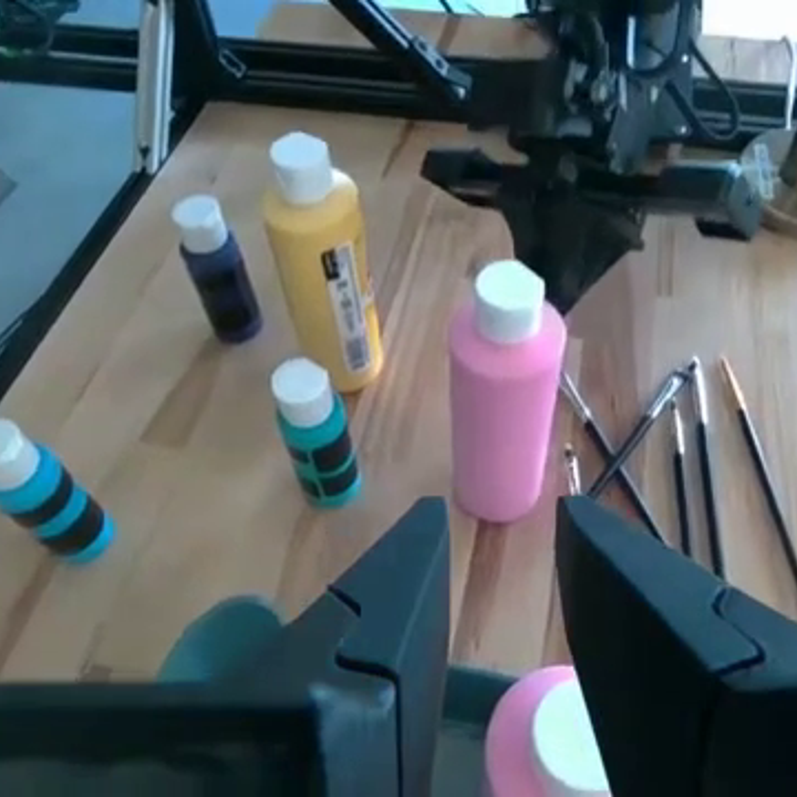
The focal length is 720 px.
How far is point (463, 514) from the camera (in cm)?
40.2
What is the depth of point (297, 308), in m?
0.394
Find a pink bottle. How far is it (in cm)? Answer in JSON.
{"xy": [508, 328], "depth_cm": 28.2}
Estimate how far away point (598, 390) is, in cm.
44.8
